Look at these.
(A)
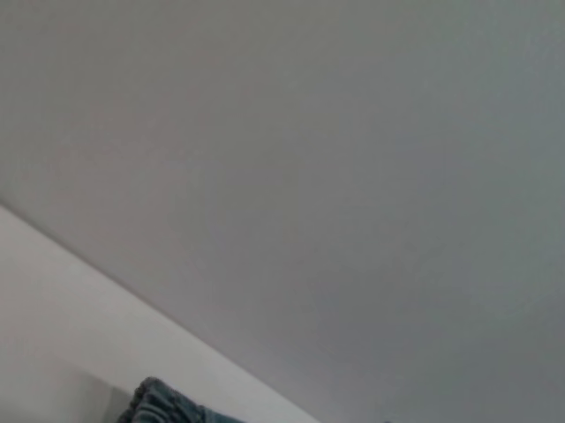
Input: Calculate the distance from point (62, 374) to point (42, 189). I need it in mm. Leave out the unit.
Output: 113
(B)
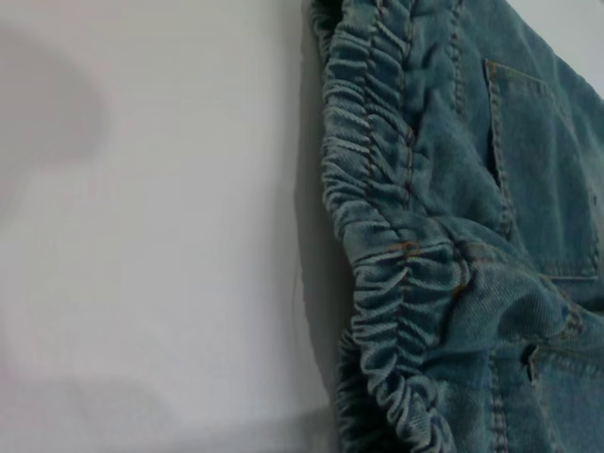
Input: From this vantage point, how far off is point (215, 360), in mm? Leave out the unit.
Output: 174
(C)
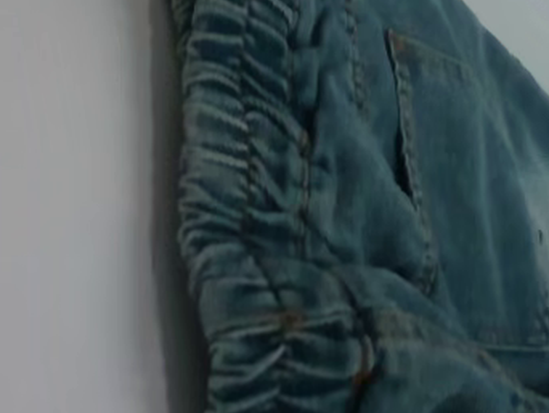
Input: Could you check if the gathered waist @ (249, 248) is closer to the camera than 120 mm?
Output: nope
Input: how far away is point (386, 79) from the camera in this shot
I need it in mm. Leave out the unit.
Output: 333
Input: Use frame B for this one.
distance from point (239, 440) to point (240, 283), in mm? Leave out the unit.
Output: 47
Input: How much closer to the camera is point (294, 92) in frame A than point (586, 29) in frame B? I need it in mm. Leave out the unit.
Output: 157
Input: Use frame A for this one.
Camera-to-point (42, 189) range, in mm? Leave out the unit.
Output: 324
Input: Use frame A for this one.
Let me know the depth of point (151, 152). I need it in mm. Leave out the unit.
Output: 321
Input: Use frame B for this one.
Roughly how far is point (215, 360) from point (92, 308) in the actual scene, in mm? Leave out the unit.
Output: 40
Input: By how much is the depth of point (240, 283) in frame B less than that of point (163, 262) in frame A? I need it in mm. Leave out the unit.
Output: 175
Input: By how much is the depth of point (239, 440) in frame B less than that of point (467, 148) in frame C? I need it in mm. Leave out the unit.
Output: 195
